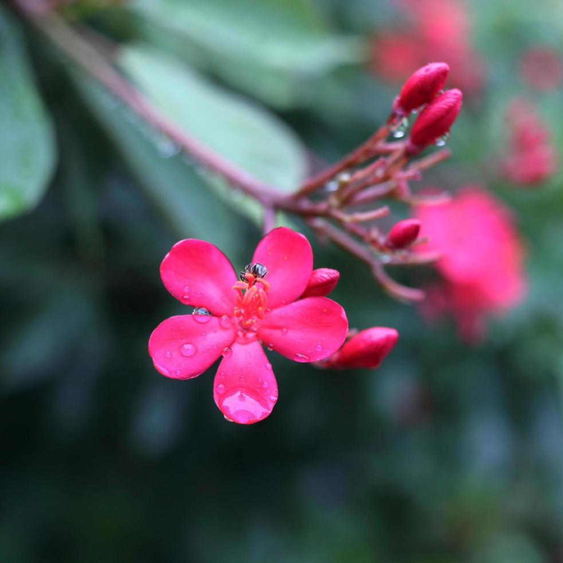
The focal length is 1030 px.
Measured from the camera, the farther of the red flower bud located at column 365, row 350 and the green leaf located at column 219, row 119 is the green leaf.
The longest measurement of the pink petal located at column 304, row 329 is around 1cm.
